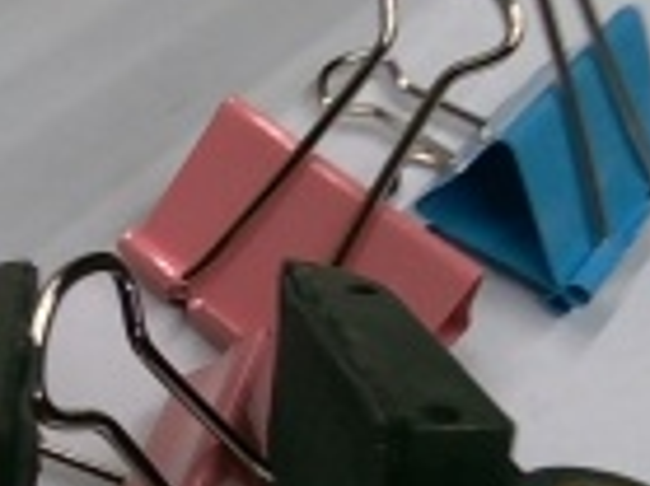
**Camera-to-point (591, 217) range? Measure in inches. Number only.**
6.2

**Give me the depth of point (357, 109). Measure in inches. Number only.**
6.8

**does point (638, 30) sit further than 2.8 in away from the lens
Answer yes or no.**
yes

